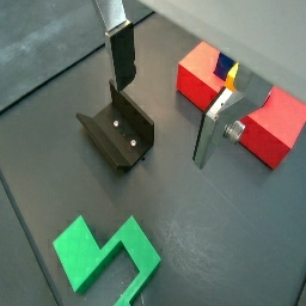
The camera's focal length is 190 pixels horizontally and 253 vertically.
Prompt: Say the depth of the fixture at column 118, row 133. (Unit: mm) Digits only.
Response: 361

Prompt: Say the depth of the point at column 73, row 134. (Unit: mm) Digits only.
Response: 370

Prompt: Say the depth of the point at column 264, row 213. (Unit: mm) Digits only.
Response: 302

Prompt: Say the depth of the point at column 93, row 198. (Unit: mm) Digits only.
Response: 312

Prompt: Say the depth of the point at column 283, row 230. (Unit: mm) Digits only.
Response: 290

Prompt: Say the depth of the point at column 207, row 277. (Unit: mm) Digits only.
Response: 262

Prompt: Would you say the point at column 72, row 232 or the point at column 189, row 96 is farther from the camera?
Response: point at column 189, row 96

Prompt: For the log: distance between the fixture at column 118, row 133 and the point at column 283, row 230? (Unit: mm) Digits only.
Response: 304

